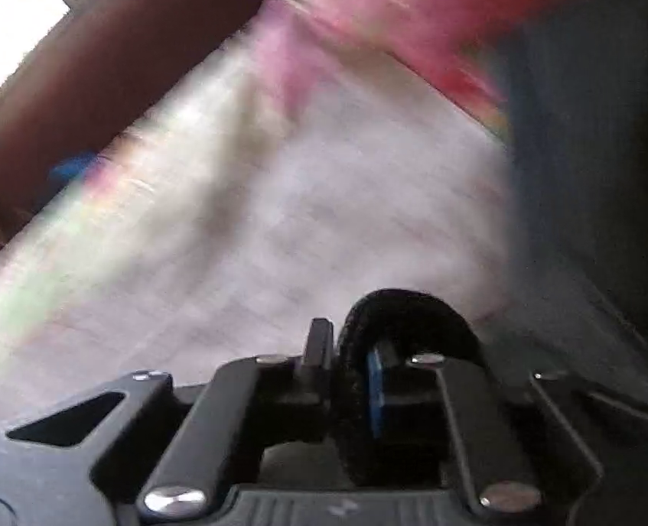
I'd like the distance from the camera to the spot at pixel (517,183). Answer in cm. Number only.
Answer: 29.6
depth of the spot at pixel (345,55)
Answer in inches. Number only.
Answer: 22.4
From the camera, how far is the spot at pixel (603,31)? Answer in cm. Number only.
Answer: 29.8
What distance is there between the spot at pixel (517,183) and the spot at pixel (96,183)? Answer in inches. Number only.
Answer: 42.1
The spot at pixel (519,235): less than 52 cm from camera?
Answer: Yes.
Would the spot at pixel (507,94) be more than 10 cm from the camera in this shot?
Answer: Yes.
